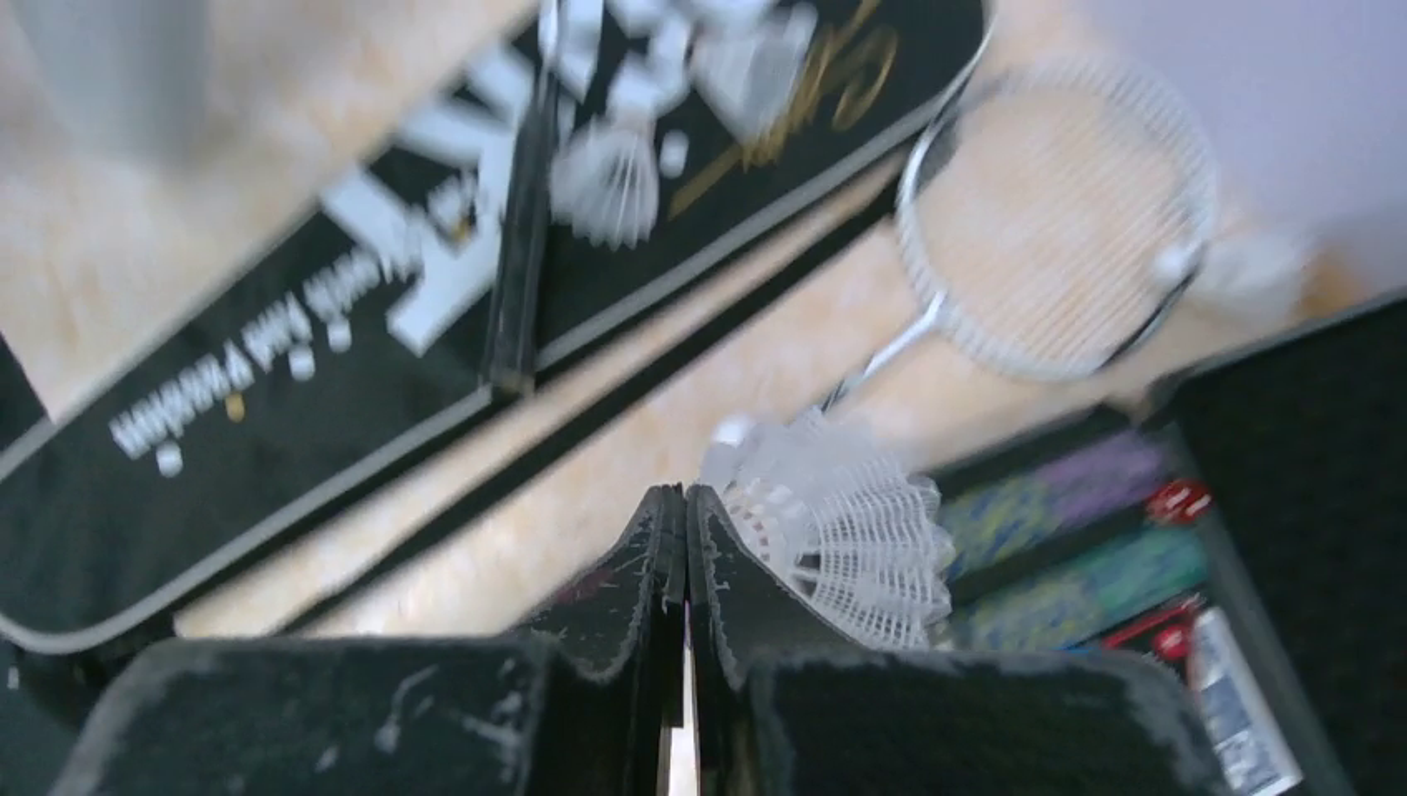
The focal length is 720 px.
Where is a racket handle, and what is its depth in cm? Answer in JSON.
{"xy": [510, 368], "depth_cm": 37.1}
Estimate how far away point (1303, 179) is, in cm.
47.3
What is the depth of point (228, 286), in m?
0.385
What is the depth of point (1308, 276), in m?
0.433
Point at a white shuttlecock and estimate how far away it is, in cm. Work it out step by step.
Location: (603, 186)
Opposite edges: (550, 184), (657, 184)
Size in the image = 657 - 550 = 107 px
True size ≈ 6.4 cm
Distance from the camera = focal length · true size / size in the image = 720 · 6.4 / 107 = 43.1 cm
